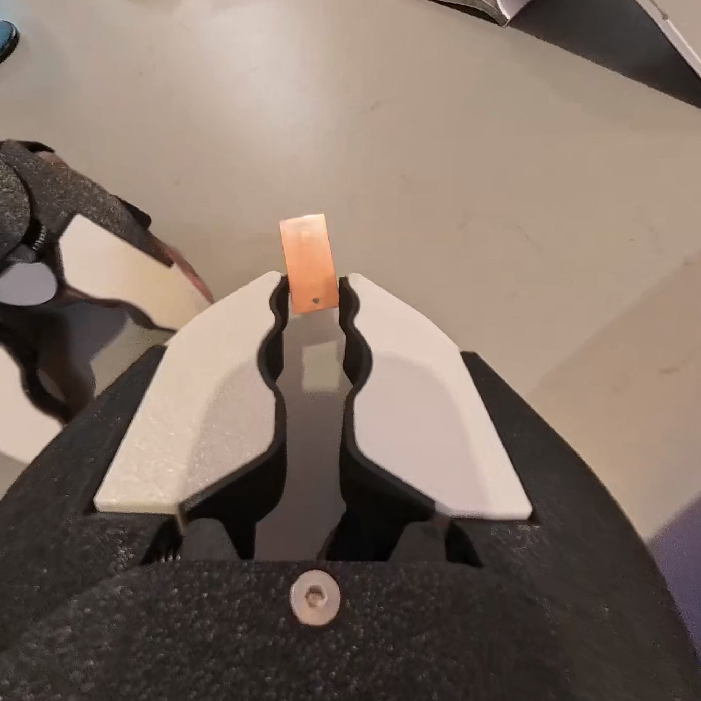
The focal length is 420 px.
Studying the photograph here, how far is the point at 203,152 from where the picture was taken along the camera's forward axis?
25.0 centimetres

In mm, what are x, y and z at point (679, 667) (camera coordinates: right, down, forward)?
(37, 36, 57)

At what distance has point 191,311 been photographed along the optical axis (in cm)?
17.8

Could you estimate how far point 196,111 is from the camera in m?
0.262

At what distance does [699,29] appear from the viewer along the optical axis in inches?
7.87

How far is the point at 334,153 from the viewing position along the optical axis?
236 mm

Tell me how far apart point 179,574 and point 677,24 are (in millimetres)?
292

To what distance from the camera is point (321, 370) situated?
200 mm

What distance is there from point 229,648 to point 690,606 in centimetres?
17.7

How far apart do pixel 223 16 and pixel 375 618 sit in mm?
386

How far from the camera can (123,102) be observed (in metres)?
0.275

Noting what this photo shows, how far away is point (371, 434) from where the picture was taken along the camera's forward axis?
78 mm

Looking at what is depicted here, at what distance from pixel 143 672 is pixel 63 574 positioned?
19 millimetres

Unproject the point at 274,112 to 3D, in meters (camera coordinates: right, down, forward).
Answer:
(-0.051, -0.155, 0.252)

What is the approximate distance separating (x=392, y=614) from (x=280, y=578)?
0.014 metres

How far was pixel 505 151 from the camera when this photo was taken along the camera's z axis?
222mm

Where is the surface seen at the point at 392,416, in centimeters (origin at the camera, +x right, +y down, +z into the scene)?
(0.7, 1.1, 8.2)
